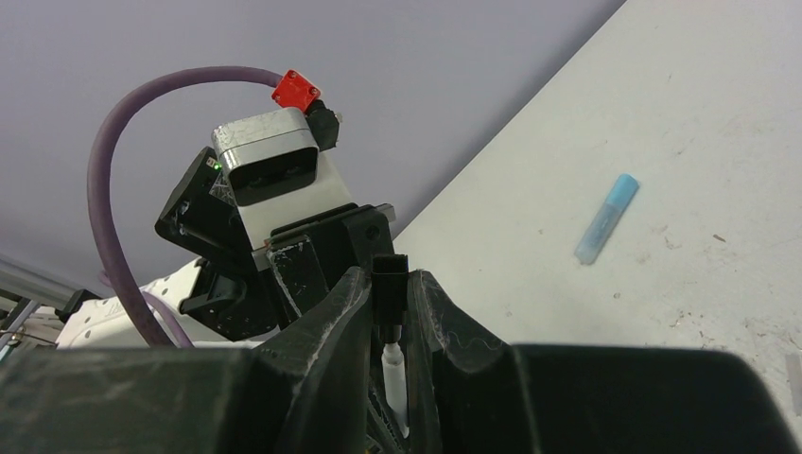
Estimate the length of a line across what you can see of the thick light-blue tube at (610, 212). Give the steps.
Actual span: about 11.8 cm
Opposite edges: (581, 261), (631, 177)
Apparent span = sqrt((631 - 581)^2 + (261 - 177)^2) = 98 px
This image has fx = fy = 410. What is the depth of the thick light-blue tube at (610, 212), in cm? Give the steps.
Distance from the camera = focal length * actual span / apparent span = 410 * 11.8 / 98 = 49.4 cm
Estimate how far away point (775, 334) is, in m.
0.336
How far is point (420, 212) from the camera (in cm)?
76.7
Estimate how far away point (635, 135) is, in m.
0.531
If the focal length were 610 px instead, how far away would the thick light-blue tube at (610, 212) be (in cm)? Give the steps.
Distance from the camera = focal length * actual span / apparent span = 610 * 11.8 / 98 = 73.4 cm
